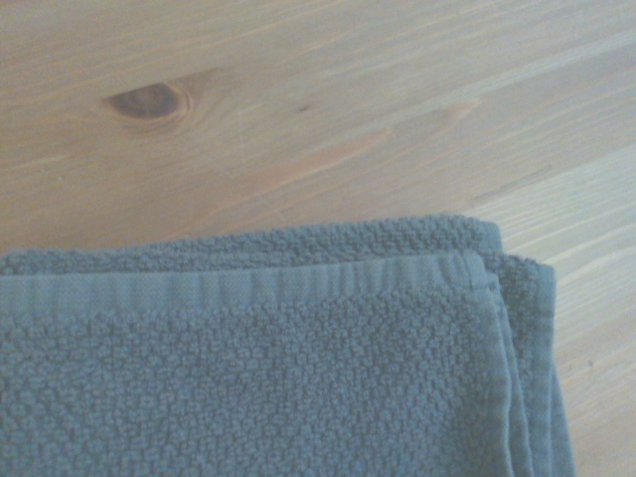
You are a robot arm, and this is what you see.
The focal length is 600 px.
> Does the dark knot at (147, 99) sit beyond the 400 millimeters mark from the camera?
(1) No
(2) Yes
(1) No
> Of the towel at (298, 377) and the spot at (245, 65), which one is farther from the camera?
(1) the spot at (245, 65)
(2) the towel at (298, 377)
(1) the spot at (245, 65)
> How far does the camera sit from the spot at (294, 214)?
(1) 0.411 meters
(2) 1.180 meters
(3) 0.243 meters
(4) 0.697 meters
(3) 0.243 meters
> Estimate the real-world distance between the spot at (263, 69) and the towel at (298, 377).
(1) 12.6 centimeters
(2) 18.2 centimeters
(1) 12.6 centimeters
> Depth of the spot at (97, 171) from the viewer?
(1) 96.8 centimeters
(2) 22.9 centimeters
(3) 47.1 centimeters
(2) 22.9 centimeters
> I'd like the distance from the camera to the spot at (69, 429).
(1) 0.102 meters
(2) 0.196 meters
(2) 0.196 meters
